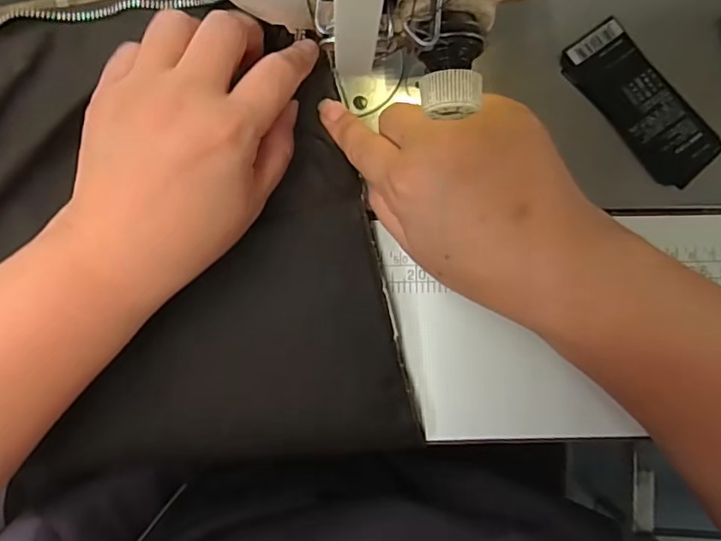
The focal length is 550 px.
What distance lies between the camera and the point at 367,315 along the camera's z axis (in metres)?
0.290

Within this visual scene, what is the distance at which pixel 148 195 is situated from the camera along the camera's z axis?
23.4 centimetres

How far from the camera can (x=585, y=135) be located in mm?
302

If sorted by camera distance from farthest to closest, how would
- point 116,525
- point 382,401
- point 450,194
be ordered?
point 116,525, point 382,401, point 450,194

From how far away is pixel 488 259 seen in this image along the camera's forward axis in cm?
23.2

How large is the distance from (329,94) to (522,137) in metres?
0.110

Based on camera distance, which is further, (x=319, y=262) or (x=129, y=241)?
(x=319, y=262)

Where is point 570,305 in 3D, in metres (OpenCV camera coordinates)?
(0.089, 0.014, 0.238)

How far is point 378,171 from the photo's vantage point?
24.7 centimetres

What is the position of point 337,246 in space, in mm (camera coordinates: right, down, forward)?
(-12, -13, 292)

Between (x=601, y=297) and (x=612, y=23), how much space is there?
0.166 m

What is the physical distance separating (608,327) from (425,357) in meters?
0.095

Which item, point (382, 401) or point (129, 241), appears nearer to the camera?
point (129, 241)

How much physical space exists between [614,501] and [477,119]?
0.902 m

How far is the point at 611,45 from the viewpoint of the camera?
300mm

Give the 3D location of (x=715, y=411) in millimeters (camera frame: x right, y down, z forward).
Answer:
(150, 59, 243)

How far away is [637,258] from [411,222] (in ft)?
0.318

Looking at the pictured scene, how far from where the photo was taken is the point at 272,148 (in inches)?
10.50

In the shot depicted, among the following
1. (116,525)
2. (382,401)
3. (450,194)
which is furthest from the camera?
(116,525)

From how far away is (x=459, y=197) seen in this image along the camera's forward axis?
9.06 inches

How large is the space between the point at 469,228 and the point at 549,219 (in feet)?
0.113

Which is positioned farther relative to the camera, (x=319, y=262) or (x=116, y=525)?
(x=116, y=525)

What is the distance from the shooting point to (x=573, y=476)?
39.08 inches
